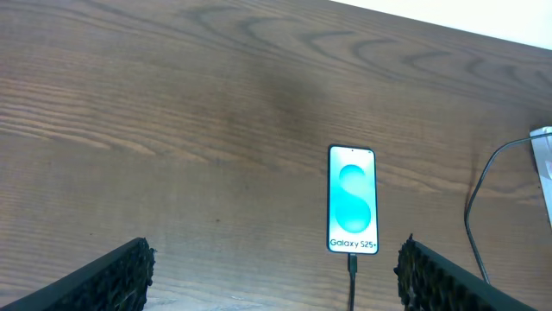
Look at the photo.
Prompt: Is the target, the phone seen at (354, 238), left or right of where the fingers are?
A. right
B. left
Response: A.

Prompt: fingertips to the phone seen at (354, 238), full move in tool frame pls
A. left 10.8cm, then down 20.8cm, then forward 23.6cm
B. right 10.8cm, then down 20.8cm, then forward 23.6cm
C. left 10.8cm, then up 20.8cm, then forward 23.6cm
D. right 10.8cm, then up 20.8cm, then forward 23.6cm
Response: B.

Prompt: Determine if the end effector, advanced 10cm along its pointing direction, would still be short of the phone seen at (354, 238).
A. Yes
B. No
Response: A.

